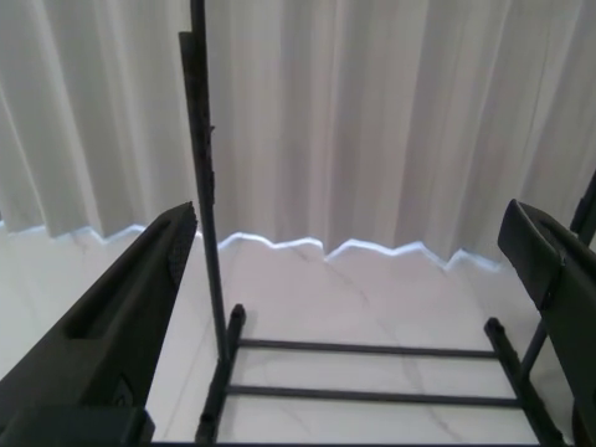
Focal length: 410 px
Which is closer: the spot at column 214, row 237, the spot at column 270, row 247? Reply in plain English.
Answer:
Closer: the spot at column 214, row 237
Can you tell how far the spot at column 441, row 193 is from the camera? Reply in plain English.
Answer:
I'd say 1.33 m.
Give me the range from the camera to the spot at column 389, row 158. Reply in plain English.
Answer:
The camera is 1.28 m from the spot at column 389, row 158.
